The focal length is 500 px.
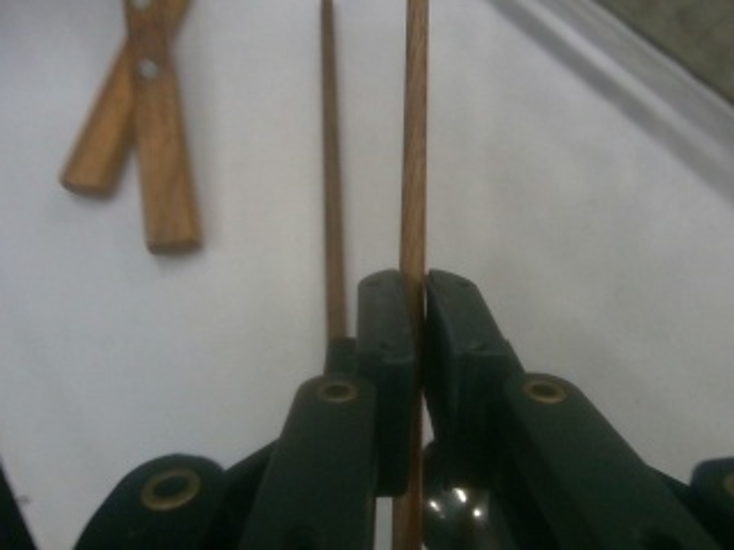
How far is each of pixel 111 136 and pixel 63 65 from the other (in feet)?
0.17

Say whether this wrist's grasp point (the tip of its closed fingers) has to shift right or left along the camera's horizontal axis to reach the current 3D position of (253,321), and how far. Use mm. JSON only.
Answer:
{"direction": "left", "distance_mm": 44}

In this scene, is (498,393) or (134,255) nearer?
(498,393)

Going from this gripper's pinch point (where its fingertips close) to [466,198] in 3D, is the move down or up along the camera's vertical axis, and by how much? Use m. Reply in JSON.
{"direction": "up", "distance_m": 0.033}

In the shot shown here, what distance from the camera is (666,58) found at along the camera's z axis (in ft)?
0.54

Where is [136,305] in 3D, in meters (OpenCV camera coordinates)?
(-0.073, 0.010, 0.157)

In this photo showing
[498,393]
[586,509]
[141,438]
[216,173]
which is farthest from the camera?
[216,173]

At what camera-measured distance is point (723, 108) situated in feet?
0.52

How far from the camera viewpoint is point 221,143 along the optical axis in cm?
17.2

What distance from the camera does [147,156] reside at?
0.512 ft

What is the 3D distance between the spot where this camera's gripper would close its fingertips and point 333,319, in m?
0.04

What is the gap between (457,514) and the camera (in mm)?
112

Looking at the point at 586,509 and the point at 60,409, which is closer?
the point at 586,509

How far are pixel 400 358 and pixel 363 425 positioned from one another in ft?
0.05

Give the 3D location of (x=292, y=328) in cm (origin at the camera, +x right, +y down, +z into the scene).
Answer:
(-2.2, 1.6, 15.0)

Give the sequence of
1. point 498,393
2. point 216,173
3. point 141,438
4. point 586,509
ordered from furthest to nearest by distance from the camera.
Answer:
point 216,173, point 141,438, point 498,393, point 586,509

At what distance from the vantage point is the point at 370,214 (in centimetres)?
15.9

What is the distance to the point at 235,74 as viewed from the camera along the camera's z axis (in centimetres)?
18.0

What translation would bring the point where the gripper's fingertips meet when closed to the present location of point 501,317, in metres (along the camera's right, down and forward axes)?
(0.030, 0.004, 0.033)

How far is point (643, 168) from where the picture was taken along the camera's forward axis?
154 millimetres

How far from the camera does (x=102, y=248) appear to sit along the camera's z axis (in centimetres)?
16.4

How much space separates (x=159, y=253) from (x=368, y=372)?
0.11 metres

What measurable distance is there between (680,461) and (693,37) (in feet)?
0.41

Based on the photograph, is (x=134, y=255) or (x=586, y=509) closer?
(x=586, y=509)

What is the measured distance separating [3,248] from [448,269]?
0.15 metres

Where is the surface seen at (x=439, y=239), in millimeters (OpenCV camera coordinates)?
(22, -11, 154)

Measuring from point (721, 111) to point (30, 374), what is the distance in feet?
0.76
